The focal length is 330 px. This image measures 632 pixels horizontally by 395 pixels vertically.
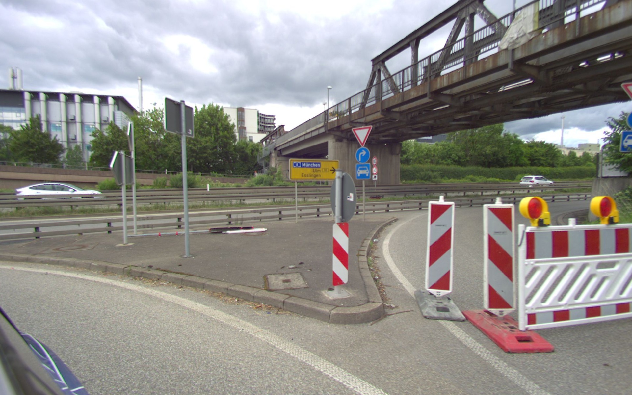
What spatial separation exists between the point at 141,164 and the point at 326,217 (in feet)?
149

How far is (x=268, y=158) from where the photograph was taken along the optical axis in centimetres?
5988

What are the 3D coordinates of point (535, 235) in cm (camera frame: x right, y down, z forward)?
(203, 34, 298)

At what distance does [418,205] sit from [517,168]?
241 ft

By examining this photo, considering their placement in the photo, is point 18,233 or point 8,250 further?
point 18,233

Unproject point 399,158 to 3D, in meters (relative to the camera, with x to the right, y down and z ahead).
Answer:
(9.62, -4.02, 35.89)

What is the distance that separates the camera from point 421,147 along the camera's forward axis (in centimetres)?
7480

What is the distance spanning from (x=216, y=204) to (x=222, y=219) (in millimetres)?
5879

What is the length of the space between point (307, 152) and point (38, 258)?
4385cm

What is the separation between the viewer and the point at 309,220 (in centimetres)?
1274

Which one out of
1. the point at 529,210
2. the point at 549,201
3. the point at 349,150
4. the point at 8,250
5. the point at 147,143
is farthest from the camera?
the point at 147,143

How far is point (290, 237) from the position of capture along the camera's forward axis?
8507 millimetres

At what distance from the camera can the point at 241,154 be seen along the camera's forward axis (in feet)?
188

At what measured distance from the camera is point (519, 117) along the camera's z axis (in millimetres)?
21625

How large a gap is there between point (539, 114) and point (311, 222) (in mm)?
17335

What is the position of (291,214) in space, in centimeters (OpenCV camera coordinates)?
(-85, 75, 1392)

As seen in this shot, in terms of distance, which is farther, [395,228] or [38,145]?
[38,145]

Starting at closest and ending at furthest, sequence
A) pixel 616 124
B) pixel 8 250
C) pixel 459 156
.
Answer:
pixel 8 250, pixel 616 124, pixel 459 156

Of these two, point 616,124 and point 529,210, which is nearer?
point 616,124

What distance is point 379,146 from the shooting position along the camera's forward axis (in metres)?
34.7

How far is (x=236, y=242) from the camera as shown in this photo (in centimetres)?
799

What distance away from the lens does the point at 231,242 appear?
774 centimetres

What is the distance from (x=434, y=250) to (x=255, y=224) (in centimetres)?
639
